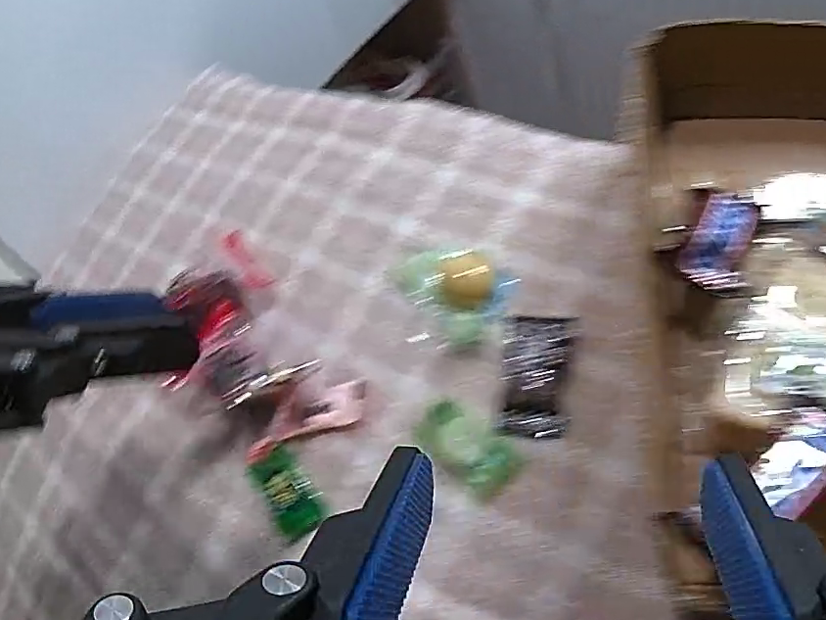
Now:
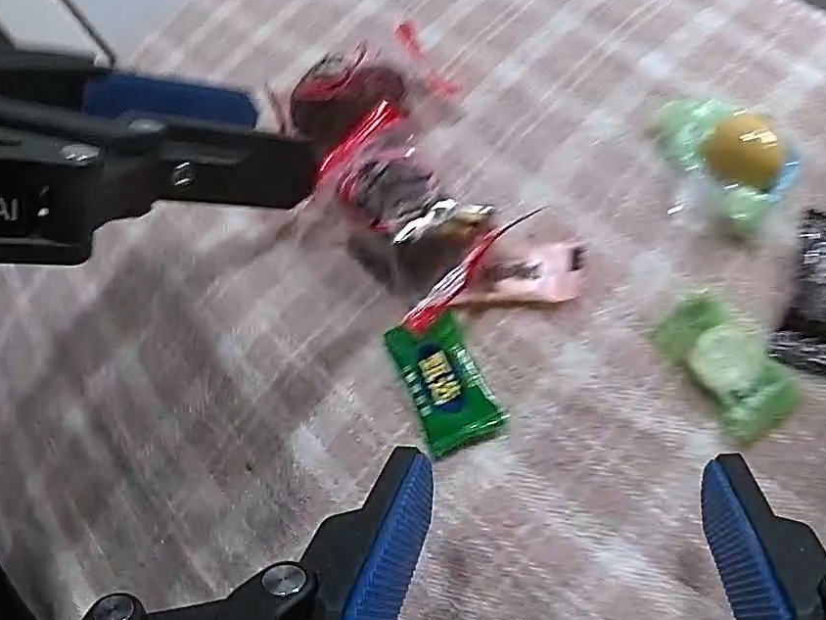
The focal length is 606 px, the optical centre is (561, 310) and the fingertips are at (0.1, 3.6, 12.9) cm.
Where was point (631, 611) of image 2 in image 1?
out of view
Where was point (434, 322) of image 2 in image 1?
[270, 455]
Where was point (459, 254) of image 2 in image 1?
[280, 404]
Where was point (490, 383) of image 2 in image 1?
[315, 488]
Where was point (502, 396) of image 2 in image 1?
[324, 495]
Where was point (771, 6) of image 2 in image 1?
[498, 146]
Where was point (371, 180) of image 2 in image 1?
[216, 365]
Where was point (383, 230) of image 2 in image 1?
[227, 399]
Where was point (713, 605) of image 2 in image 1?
[490, 616]
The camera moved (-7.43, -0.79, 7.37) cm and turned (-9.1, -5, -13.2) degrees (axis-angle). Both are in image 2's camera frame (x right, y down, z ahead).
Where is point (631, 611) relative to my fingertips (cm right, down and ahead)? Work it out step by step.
Match in image 1: out of view, so can't triangulate
Depth by eye ≈ 15.2 cm
Right of the camera ≈ 1.9 cm
Down from the camera ≈ 8.3 cm
From the fingertips = (right, down, depth) − fingertips = (1.9, 8.3, 15.2) − (0.1, 3.6, 12.9) = (1.8, 4.7, 2.3) cm
Between the fingers? no
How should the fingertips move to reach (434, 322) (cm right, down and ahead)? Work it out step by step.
Match in image 1: (270, 455)
Lens distortion: too large to triangulate
Depth by eye ≈ 18.6 cm
Right of the camera = (x − centre x) × depth ÷ focal length = (434 − 561) × 18.6 ÷ 606 = -3.9 cm
Down from the camera = (y − centre y) × depth ÷ focal length = (322 − 310) × 18.6 ÷ 606 = 0.4 cm
From the fingertips = (right, down, depth) − fingertips = (-3.9, 0.4, 18.6) − (0.1, 3.6, 12.9) = (-4.0, -3.2, 5.7) cm
Between the fingers? no
